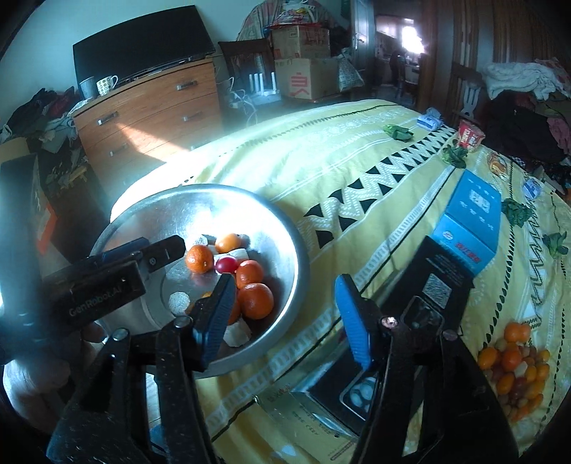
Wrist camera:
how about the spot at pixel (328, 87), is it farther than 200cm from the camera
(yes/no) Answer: no
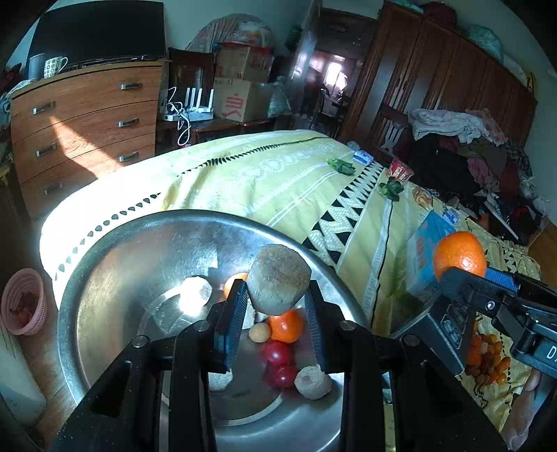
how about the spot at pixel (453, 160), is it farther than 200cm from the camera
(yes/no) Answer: no
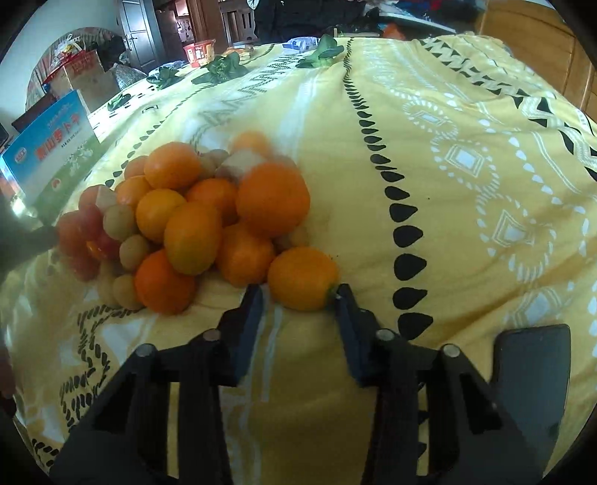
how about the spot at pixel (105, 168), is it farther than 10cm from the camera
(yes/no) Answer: yes
